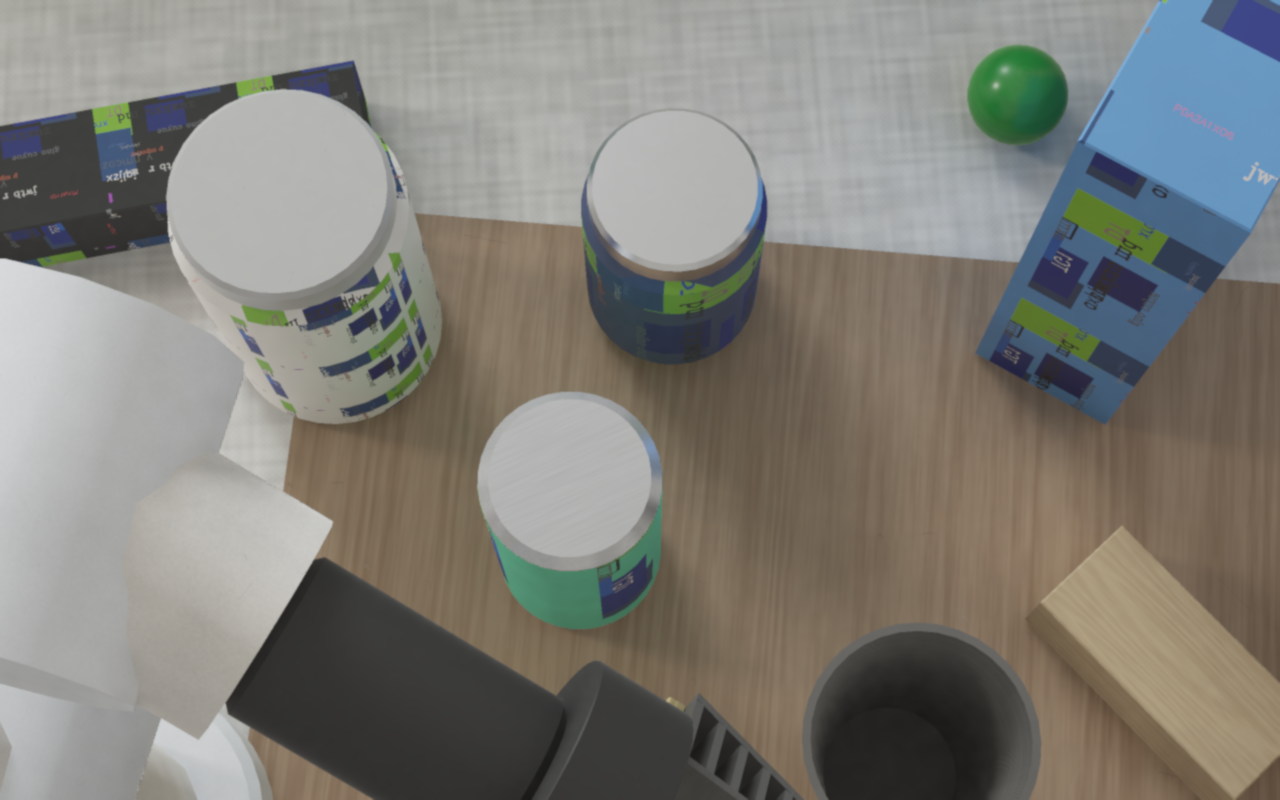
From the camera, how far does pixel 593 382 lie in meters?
0.879

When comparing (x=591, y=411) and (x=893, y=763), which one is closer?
(x=591, y=411)

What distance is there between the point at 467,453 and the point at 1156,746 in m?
0.302

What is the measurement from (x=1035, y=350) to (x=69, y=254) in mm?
407

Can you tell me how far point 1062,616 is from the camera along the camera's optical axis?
2.666ft

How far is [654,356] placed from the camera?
867 millimetres

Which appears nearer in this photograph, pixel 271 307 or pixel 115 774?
pixel 115 774

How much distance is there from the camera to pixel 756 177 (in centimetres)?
78.3

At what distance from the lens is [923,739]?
32.73 inches

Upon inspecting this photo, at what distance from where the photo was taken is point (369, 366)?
2.665ft

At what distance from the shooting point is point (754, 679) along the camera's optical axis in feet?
2.764

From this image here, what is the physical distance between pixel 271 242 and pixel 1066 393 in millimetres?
337

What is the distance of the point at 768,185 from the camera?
0.904 m

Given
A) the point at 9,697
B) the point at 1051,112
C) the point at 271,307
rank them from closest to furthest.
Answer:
the point at 9,697, the point at 271,307, the point at 1051,112

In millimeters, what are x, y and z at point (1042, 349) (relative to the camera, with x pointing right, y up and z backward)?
(161, 20, -837)

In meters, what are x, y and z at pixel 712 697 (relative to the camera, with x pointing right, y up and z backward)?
(0.029, -0.120, -0.840)

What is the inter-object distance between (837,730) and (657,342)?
0.171 metres
